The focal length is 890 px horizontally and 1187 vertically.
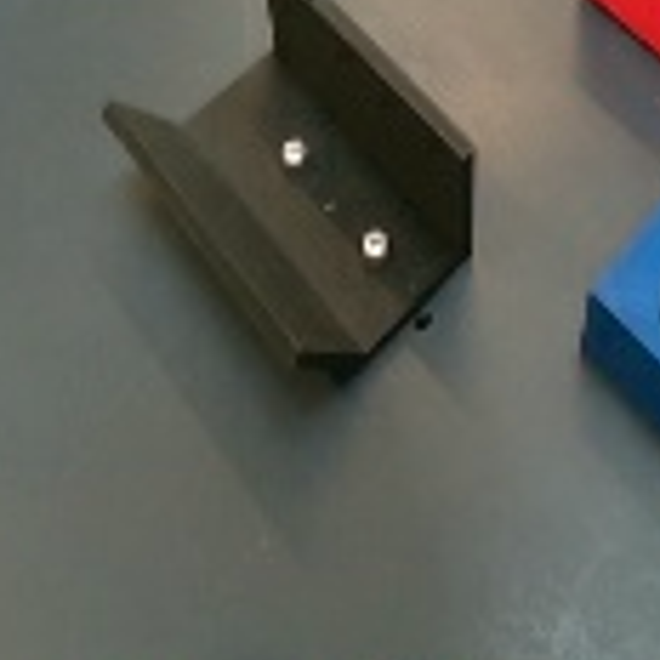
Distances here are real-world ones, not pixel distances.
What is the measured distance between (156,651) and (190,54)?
0.682ft

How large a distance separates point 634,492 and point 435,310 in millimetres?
92

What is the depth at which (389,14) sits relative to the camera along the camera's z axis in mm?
415

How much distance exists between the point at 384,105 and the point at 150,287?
10.7cm

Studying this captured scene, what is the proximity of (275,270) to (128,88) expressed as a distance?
12.0 centimetres

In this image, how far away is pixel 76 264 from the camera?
0.373 m

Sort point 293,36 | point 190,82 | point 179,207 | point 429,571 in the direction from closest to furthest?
point 429,571 → point 179,207 → point 293,36 → point 190,82

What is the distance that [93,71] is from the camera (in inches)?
16.45

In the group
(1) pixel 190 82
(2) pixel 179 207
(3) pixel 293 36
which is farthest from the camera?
(1) pixel 190 82

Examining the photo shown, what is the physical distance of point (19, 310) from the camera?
1.204ft

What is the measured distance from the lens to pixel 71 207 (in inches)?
15.17

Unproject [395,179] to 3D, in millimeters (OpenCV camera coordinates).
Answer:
(27, -46, 360)

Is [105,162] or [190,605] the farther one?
[105,162]

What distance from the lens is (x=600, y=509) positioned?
0.994 feet

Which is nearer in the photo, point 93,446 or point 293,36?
point 93,446

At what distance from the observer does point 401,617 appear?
0.297 meters

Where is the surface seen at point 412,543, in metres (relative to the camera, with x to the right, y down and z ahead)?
(0.029, 0.055, 0.307)

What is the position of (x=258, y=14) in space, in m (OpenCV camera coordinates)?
(-0.033, -0.112, 0.423)

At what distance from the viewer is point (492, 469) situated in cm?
31.4

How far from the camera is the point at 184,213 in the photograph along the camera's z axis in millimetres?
331

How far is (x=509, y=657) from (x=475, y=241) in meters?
0.127

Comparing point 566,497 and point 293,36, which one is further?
point 293,36

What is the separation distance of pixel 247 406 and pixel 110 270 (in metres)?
0.077
